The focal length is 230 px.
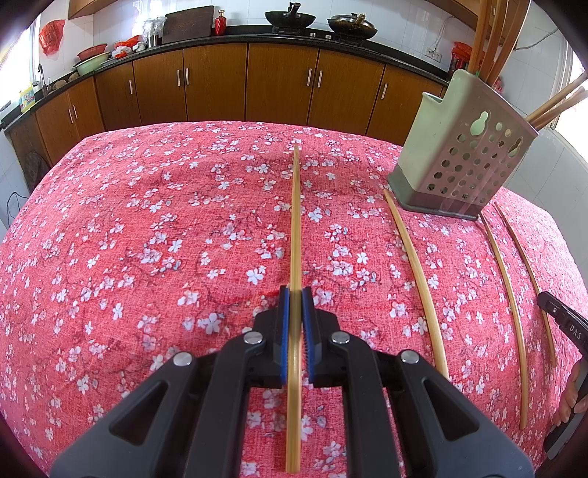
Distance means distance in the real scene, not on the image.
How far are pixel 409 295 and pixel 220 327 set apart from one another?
0.407ft

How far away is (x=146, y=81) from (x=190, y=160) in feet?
4.704

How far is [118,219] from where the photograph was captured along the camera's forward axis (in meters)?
0.148

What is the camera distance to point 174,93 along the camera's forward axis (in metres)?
1.042

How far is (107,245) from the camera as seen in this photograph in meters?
0.131

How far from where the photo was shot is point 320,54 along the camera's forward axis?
0.903m

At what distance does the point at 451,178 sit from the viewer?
17.0 centimetres

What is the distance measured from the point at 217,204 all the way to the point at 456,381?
0.724 ft

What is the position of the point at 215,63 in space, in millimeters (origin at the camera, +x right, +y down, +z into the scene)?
(-431, -994, 923)

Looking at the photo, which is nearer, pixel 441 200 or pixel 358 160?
pixel 441 200

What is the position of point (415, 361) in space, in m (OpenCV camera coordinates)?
(0.043, 0.042, 0.061)

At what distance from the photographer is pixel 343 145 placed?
0.842ft

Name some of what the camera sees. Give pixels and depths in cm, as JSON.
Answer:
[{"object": "perforated holder", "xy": [465, 165], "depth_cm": 15.4}, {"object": "red flowered cloth", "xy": [146, 228], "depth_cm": 14.6}, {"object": "chopstick", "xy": [296, 220], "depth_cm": 16.3}]

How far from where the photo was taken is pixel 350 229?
171 mm

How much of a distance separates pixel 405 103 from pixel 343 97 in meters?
0.407

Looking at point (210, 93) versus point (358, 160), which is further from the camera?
point (210, 93)

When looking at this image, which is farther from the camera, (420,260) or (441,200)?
(441,200)

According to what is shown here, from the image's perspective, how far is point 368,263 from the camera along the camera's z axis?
152 mm
